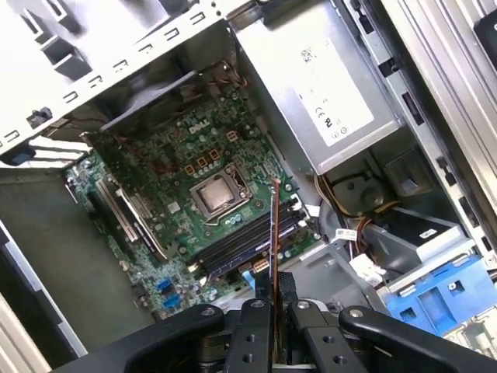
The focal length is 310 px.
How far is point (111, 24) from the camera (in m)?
0.381
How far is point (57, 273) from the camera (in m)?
0.296
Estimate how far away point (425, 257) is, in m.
0.247
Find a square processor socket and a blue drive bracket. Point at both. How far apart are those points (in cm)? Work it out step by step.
Square processor socket: at (221, 193), depth ≈ 38.5 cm
Blue drive bracket: at (453, 294), depth ≈ 24.1 cm
Offset in the image plane ≈ 21.2 cm
Depth offset = 38.5 - 24.1 = 14.4 cm
Straight-line distance = √(offset in the image plane² + depth offset²) = √(21.2² + 14.4²) = 25.6 cm
